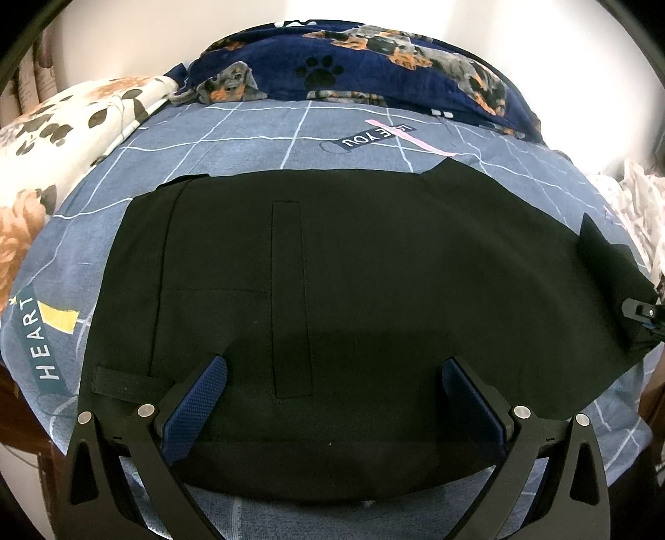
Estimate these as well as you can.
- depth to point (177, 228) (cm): 13
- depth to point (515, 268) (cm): 15
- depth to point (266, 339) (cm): 11
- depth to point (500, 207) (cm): 19
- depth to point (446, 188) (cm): 19
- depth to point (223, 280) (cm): 12
